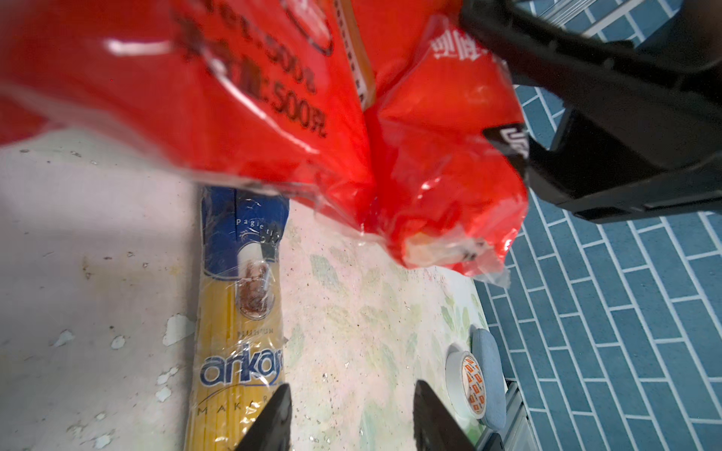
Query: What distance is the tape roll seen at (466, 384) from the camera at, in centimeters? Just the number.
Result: 40.9
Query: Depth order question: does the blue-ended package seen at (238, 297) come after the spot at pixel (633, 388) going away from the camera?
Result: No.
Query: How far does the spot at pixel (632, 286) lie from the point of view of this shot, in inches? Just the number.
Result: 19.4
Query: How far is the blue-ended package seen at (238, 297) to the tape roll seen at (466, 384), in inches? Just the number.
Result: 15.5
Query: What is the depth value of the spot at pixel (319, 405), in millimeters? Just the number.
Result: 236
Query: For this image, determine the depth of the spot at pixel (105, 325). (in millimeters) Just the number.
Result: 153
